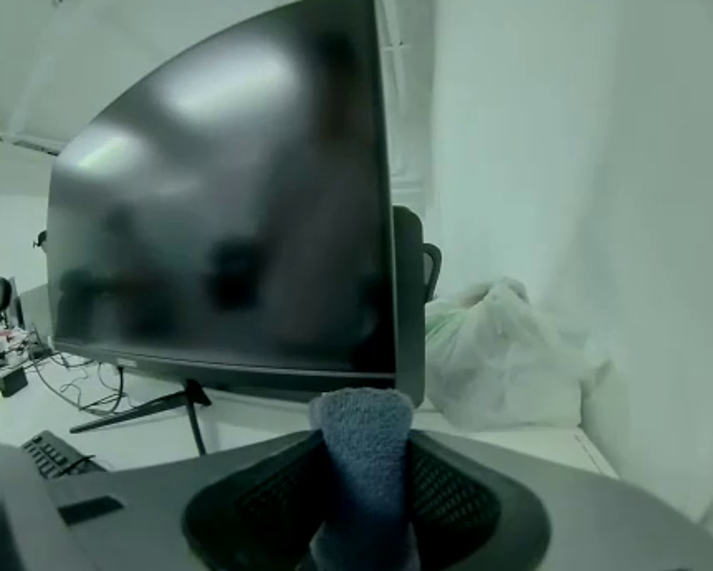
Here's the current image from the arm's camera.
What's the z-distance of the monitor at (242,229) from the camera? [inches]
7.1
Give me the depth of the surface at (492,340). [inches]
11.2
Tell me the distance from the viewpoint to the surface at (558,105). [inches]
10.9
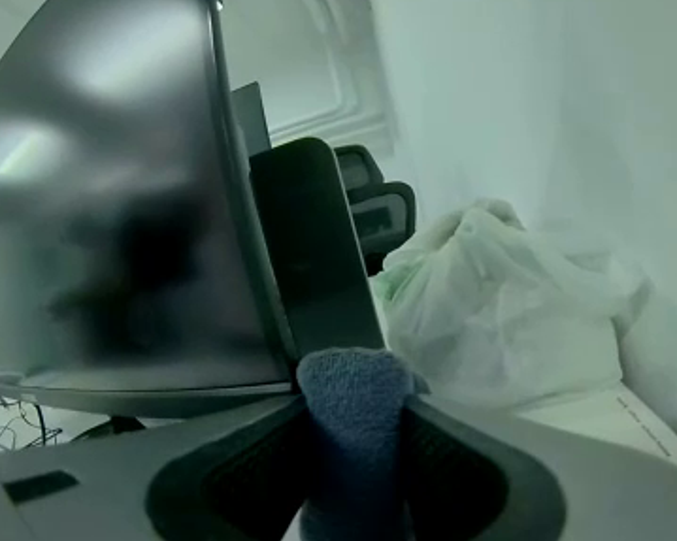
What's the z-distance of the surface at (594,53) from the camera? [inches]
5.2
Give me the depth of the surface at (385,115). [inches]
109.8
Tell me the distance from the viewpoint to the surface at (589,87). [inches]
6.1
